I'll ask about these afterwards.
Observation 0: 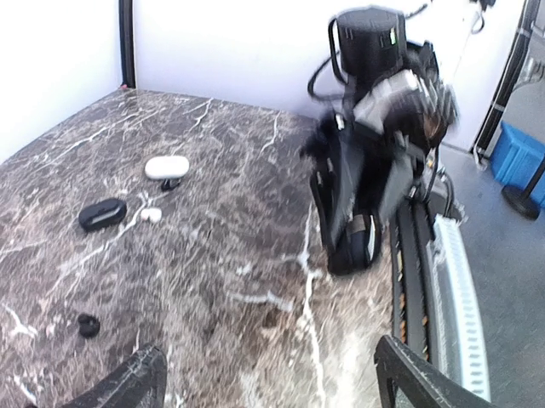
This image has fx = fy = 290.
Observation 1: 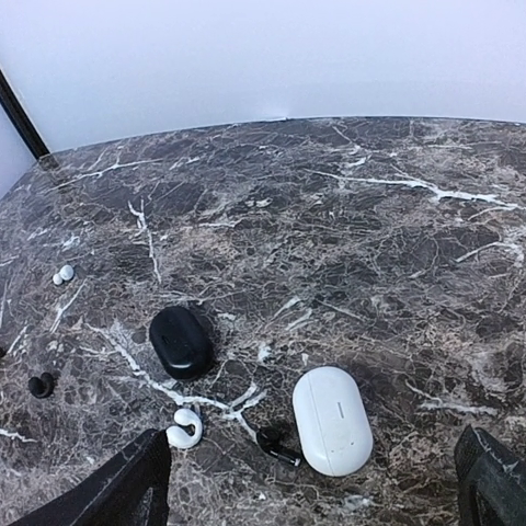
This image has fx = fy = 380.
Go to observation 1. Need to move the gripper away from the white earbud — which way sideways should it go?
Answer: right
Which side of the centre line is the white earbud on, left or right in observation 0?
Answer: left
